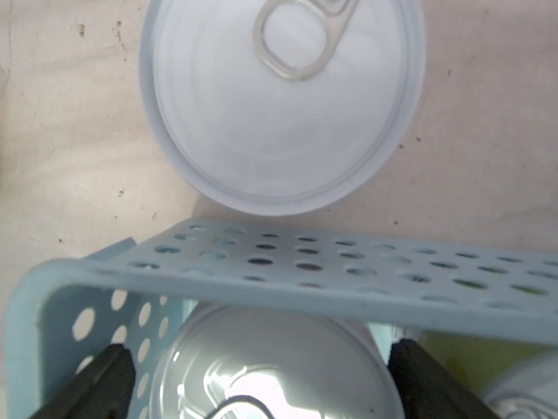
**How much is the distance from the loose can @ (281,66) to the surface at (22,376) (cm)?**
9.8 centimetres.

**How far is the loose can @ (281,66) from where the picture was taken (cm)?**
7.7 centimetres.

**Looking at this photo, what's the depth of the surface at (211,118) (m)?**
0.082 metres.

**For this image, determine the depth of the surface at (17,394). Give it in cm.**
7.4 centimetres.

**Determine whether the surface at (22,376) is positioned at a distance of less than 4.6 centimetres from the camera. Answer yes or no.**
No.

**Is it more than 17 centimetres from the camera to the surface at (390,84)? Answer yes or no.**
No.

